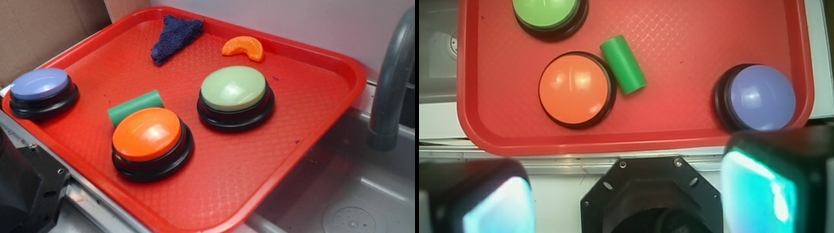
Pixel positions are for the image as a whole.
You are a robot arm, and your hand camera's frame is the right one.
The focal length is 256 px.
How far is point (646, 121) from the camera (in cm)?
29.3
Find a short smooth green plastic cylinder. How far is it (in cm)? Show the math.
Position in the image: (625, 63)
Edge pixels: (610, 39), (636, 90)
Span in pixels = sqrt((636 - 610)^2 + (90 - 39)^2) = 57 px
Actual span: about 6.2 cm
Distance = focal length * actual span / span in pixels = 256 * 6.2 / 57 = 27.8 cm
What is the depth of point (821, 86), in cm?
31.0
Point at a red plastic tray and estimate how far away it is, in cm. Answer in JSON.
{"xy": [766, 10], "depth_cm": 30.8}
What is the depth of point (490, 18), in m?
0.306
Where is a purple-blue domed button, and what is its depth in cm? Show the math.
Position in the image: (758, 97)
Edge pixels: (715, 97), (795, 97)
Span in pixels = 795 - 715 = 80 px
Actual span: about 8.1 cm
Distance = focal length * actual span / span in pixels = 256 * 8.1 / 80 = 25.9 cm
